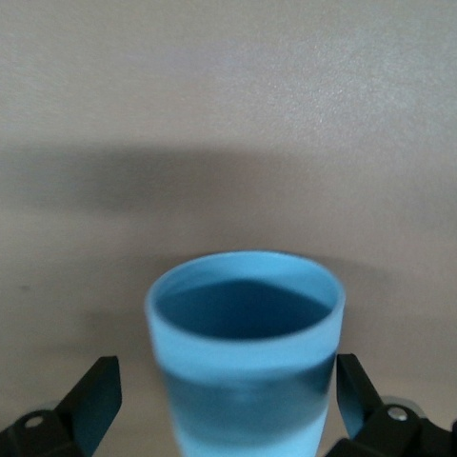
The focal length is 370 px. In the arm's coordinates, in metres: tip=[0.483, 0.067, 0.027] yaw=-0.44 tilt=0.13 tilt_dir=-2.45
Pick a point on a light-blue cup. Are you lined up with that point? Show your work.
Light-blue cup: at (246, 323)
Spot straight below the gripper: (229, 364)
Error right in the picture ≈ 0.006 m
Error up in the picture ≈ 0.007 m
Picture right, in the arm's axes = (cos(yaw), sin(yaw)) = (cos(-0.44), sin(-0.44)) = (0.905, -0.426)
Picture up, in the arm's axes = (-sin(yaw), cos(yaw)) = (0.426, 0.905)
Move = error right * picture right + error up * picture up = 0.006 * (0.905, -0.426) + 0.007 * (0.426, 0.905) = (0.008, 0.004) m
New position = tip + move = (0.483, 0.067) + (0.008, 0.004) = (0.491, 0.071) m
Length of the move = sqrt(0.008^2 + 0.004^2) = 0.009 m
Lined up (within 0.02 m)? 0.009 < 0.02, so yes
